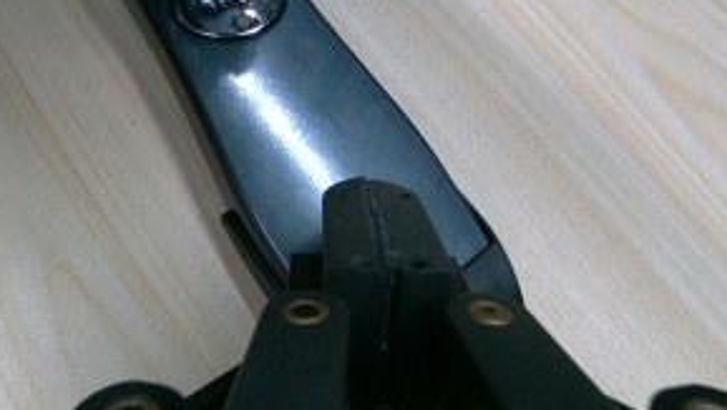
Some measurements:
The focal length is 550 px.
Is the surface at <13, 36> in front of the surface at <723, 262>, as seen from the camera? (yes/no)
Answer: Yes.
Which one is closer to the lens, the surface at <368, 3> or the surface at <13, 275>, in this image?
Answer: From the camera's viewpoint, the closer of the surface at <368, 3> and the surface at <13, 275> is the surface at <13, 275>.
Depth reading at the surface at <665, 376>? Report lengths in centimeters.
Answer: From where the picture was taken, the surface at <665, 376> is about 14.0 centimeters away.
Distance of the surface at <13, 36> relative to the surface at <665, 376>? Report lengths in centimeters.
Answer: Between the surface at <665, 376> and the surface at <13, 36>, the distance is 18.3 centimeters.
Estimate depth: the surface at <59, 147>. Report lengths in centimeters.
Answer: The distance between the lens and the surface at <59, 147> is 12.3 centimeters.
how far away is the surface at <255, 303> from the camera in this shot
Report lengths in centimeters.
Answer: In this image, the depth of the surface at <255, 303> is roughly 12.1 centimeters.
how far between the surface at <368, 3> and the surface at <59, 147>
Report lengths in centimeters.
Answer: Taking depth into account, the surface at <368, 3> and the surface at <59, 147> are 9.5 centimeters apart.
